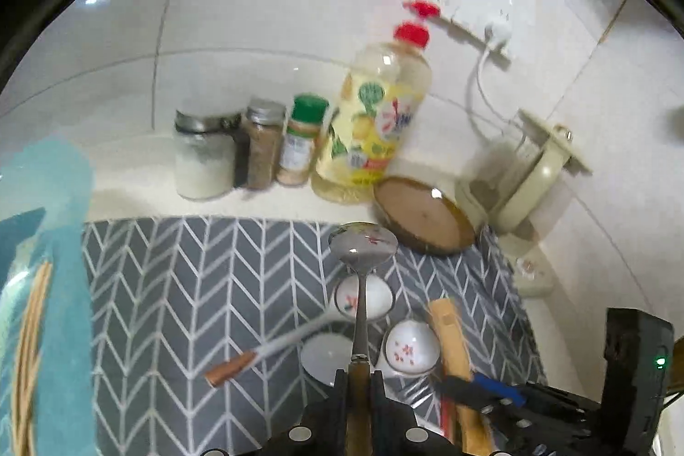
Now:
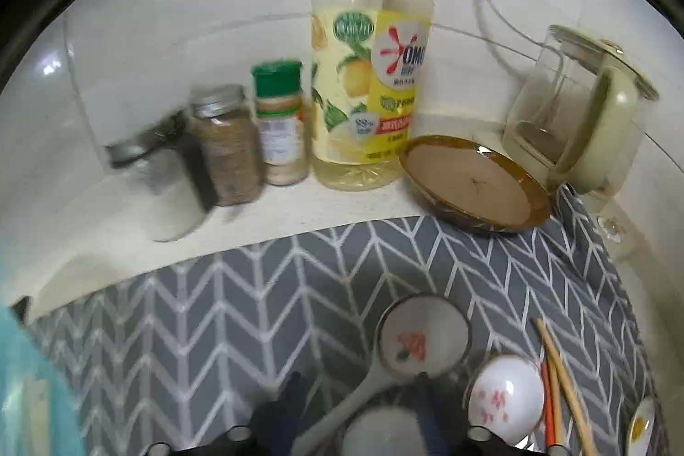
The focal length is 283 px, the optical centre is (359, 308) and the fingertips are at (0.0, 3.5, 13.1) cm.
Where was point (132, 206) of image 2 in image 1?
[177, 165]
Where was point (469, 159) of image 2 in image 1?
[424, 198]
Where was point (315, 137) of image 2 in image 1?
[321, 159]
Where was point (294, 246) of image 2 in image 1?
[290, 227]
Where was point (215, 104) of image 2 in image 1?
[264, 115]
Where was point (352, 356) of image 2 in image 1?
[316, 302]
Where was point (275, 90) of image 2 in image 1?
[304, 117]
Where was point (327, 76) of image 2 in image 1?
[343, 120]
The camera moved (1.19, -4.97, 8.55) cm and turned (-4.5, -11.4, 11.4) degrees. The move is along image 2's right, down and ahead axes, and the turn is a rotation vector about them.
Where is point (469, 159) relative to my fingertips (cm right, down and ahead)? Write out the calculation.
Match in image 1: (424, 198)
Lens distortion: too large to triangulate
Depth by eye ≈ 24.2 cm
Right of the camera ≈ 11.2 cm
Down from the camera ≈ -15.2 cm
From the fingertips = (right, down, depth) − fingertips = (11.2, -15.2, 24.2) − (0.0, 3.5, 13.1) = (11.2, -18.7, 11.1) cm
Would closing now pinch that exact spot? no
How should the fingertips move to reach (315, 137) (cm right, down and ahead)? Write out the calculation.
Match in image 1: (321, 159)
Lens distortion: too large to triangulate
Depth by eye ≈ 19.5 cm
Right of the camera ≈ -3.5 cm
Down from the camera ≈ -13.8 cm
From the fingertips = (right, down, depth) − fingertips = (-3.5, -13.8, 19.5) − (0.0, 3.5, 13.1) = (-3.5, -17.3, 6.4) cm
Would closing now pinch that exact spot? no
